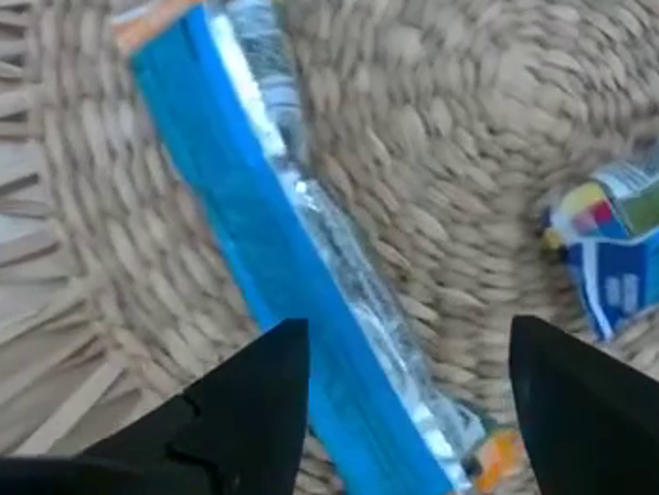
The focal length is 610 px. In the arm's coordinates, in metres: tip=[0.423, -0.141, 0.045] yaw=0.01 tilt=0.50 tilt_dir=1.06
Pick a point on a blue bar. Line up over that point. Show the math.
Blue bar: pixel (298, 264)
Going straight down, the gripper lands at: (374, 337)
Gap right in the image ≈ -0.017 m
Gap up in the image ≈ 0.016 m
Image right, in the arm's axes = (cos(yaw), sin(yaw)) = (cos(0.01), sin(0.01)) = (1.000, 0.010)
Image up, in the arm's axes = (-sin(yaw), cos(yaw)) = (-0.010, 1.000)
Move = gap right · image right + gap up · image up = -0.017 · (1.000, 0.010) + 0.016 · (-0.010, 1.000) = (-0.017, 0.016) m
Target = tip + move = (0.423, -0.141) + (-0.017, 0.016) = (0.406, -0.125) m
Distance to move = √((-0.017)² + 0.016²) = 0.023 m
Lined up before moving (within 0.02 m)? 0.023 ≥ 0.02, so no
